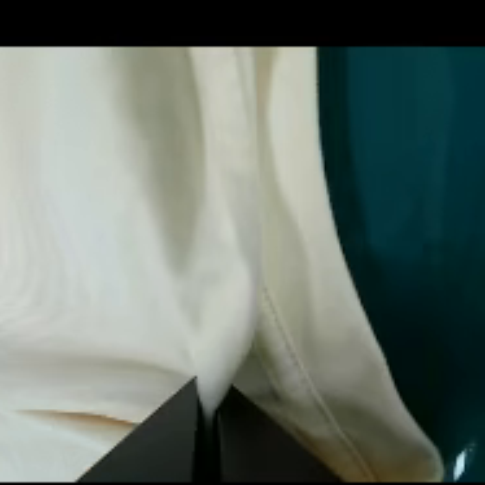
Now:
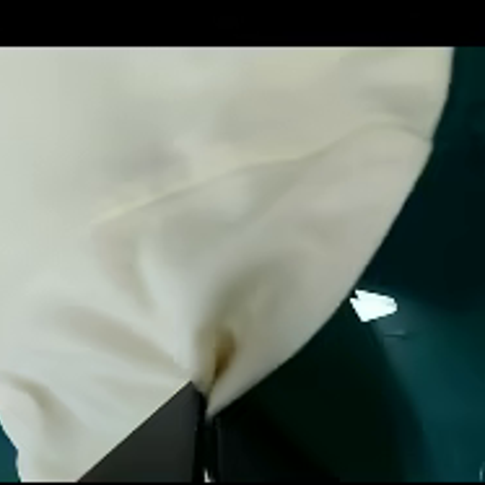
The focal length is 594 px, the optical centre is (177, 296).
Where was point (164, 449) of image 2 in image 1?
on the gripper
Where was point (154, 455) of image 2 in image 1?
on the gripper
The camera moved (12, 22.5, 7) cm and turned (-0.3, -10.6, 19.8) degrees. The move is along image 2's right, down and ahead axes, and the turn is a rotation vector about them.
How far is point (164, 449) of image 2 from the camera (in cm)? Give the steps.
In image 1: it moves with the camera, so can't triangulate
Depth by eye: about 12.0 cm
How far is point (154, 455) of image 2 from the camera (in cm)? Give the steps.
In image 1: it moves with the camera, so can't triangulate
Depth by eye: about 11.7 cm
